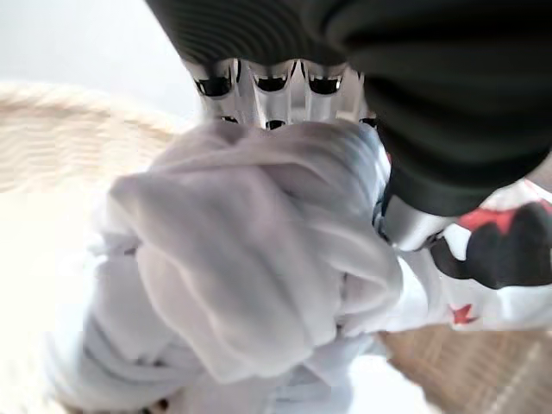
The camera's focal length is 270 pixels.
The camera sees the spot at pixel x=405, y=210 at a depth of 0.08 m.
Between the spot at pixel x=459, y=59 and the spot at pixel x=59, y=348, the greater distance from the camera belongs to the spot at pixel x=59, y=348.
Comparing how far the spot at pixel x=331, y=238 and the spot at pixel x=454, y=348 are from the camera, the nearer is the spot at pixel x=331, y=238.
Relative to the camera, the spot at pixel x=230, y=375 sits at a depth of 0.07 m.
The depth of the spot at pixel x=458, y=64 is 0.04 m.
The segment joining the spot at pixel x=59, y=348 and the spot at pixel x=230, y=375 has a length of 0.05 m.
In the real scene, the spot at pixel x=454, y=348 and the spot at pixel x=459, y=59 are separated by 0.16 m, point to point.
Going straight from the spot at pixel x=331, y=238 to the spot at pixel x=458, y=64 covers 0.05 m.
